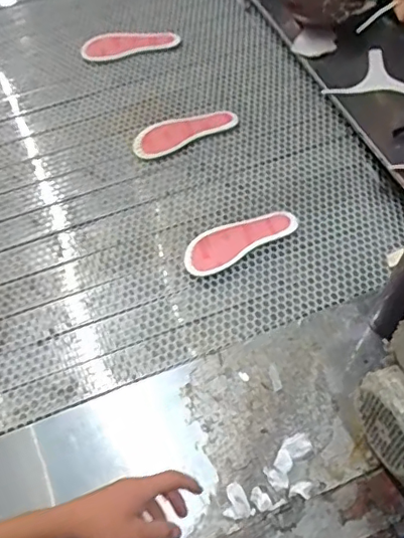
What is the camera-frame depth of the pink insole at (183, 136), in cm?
110.5
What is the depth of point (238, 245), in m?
0.984
